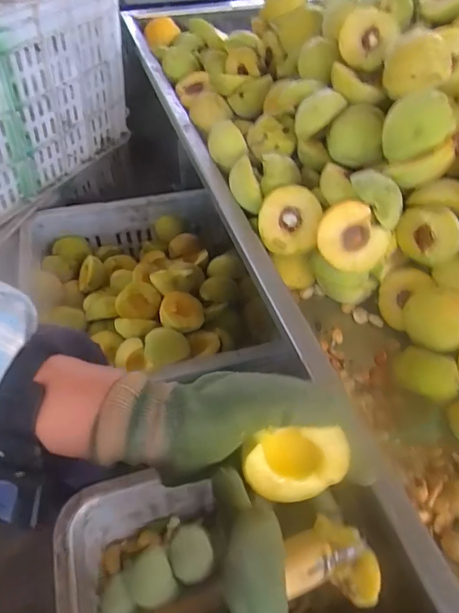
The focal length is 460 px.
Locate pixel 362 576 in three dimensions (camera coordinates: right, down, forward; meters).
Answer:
(0.072, 0.147, 0.251)

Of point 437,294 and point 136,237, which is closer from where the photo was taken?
point 437,294

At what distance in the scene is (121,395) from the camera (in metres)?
0.27

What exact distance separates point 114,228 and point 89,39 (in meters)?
0.29

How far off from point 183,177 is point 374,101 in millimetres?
400

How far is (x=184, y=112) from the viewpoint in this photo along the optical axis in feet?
1.99

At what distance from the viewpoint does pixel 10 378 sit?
26.8cm

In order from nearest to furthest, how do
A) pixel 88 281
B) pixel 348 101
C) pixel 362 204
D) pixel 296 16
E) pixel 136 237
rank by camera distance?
pixel 362 204, pixel 348 101, pixel 296 16, pixel 88 281, pixel 136 237

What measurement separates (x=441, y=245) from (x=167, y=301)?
1.112 ft

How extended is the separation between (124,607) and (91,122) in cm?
75.8

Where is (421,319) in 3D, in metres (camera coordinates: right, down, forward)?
(0.168, 0.012, 0.406)

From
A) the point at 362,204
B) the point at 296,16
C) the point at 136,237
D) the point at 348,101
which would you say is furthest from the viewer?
the point at 136,237

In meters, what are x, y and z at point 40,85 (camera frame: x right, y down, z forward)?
(-0.271, -0.317, 0.662)

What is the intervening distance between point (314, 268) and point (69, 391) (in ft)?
0.86

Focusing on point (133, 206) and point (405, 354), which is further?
point (133, 206)

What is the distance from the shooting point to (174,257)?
0.75 metres

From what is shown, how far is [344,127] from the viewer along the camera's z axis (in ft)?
1.49

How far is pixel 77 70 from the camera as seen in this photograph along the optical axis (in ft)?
2.35

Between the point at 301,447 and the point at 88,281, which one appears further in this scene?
the point at 88,281

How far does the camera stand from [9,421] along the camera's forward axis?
266 mm

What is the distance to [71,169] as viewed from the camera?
793 mm

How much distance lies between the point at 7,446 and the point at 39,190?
576mm

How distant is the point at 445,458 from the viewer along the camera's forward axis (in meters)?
0.35
